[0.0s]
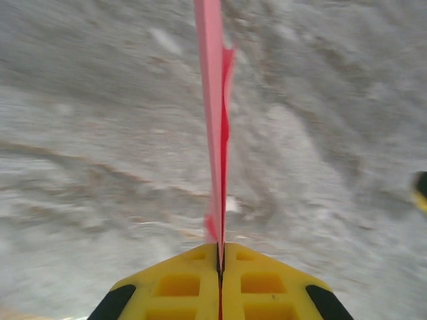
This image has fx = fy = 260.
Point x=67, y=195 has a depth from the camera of 21.7 cm.
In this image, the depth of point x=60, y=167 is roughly 21.6 cm.
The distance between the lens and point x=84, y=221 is 22.2 cm.
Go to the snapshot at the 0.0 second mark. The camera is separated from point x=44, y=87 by 21.3 cm.
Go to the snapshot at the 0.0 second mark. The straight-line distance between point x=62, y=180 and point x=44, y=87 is 7.9 cm.
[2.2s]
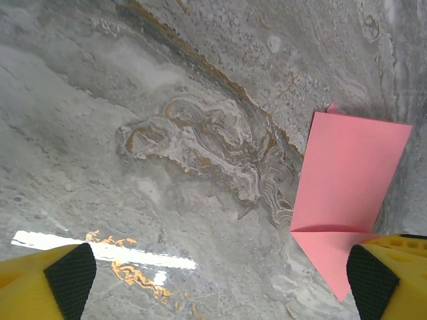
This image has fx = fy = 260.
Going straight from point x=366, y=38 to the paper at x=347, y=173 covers 10.8 cm.
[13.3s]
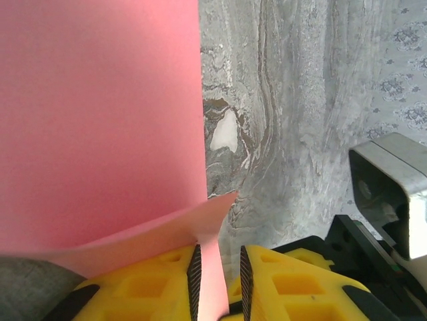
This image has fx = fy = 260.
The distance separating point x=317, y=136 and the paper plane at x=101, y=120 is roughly 21.7 cm.
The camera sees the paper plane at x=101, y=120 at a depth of 6.5 cm.
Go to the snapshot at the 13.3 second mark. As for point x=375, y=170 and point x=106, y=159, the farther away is point x=375, y=170.
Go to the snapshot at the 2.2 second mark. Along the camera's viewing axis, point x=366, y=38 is 19.7 cm out.
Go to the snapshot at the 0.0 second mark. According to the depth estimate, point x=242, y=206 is 28.4 cm from the camera.
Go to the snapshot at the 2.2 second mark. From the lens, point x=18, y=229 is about 12.2 cm away.
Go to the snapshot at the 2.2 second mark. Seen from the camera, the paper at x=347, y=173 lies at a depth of 22.6 cm.
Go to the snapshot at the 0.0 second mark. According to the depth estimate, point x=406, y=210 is 39.9 cm from the camera.
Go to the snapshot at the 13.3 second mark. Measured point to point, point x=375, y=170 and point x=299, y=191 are 13.5 cm apart.
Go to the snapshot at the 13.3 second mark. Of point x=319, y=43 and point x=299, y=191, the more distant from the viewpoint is point x=299, y=191.
